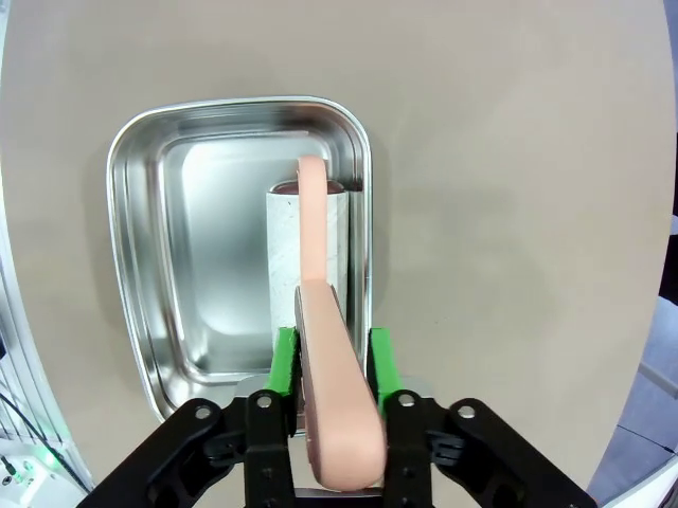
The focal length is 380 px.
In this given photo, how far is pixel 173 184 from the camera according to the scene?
0.215m

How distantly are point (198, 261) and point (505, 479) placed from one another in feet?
0.683

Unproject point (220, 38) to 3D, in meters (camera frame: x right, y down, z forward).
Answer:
(-0.072, -0.134, 0.197)

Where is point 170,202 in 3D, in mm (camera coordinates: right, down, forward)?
(-104, -35, 217)

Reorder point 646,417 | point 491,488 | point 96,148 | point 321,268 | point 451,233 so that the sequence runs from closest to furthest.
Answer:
1. point 491,488
2. point 321,268
3. point 96,148
4. point 451,233
5. point 646,417

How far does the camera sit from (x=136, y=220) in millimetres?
186

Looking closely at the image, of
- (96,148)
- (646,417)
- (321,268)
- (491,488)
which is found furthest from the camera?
(646,417)

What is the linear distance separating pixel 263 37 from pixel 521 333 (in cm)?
29.0

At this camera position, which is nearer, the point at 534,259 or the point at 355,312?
the point at 355,312

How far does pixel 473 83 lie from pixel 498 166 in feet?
0.199

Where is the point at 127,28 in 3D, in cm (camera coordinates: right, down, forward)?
(-13.4, -14.6, 18.3)

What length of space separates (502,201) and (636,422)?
208.0 centimetres

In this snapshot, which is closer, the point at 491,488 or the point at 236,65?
the point at 491,488

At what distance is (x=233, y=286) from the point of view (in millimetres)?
239

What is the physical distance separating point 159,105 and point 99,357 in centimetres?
18.1

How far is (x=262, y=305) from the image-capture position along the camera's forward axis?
245 mm

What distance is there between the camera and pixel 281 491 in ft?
0.230

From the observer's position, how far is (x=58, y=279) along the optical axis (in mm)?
216

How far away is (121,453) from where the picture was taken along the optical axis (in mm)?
259

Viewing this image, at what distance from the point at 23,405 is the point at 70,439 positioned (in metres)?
0.085

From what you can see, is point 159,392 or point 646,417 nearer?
point 159,392

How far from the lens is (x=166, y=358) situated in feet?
0.711

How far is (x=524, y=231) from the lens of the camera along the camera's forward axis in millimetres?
264
